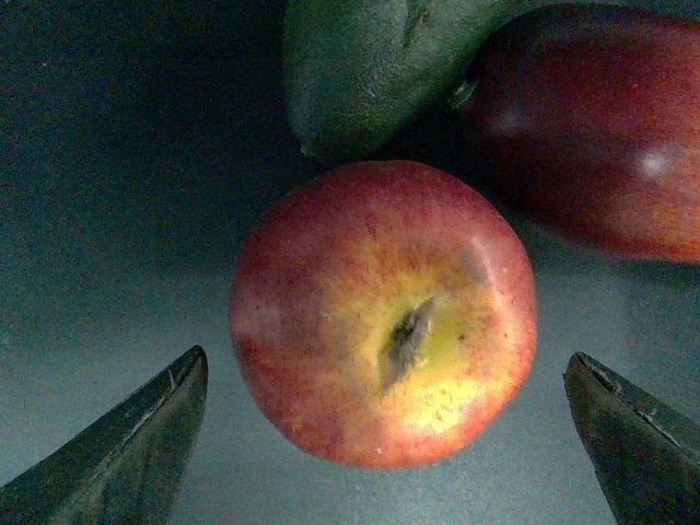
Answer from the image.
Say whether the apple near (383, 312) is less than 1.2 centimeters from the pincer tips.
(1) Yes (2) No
(2) No
